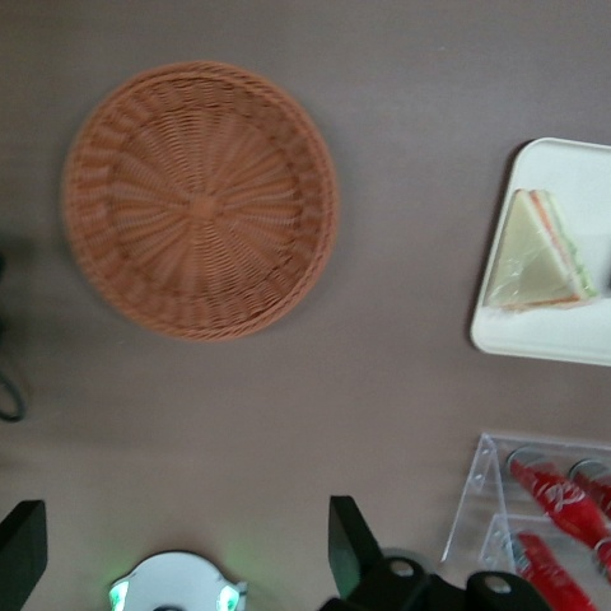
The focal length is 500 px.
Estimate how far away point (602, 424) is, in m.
0.681
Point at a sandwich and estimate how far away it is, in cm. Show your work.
Location: (540, 251)
Endpoints: (540, 190), (540, 307)
Size in the image = 307 - 190 = 117 px
Physical size ≈ 14.2 cm
Depth = focal length * physical size / size in the image = 500 * 14.2 / 117 = 60.7 cm
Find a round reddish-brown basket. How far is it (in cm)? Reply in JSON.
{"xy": [200, 201], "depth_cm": 56.6}
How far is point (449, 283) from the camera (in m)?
0.615
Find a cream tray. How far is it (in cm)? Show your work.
Location: (597, 334)
Endpoints: (564, 360), (587, 144)
Size in the image = sqrt((587 - 564)^2 + (360 - 144)^2) = 217 px
Physical size ≈ 27.1 cm
Depth = focal length * physical size / size in the image = 500 * 27.1 / 217 = 62.4 cm
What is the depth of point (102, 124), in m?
0.504
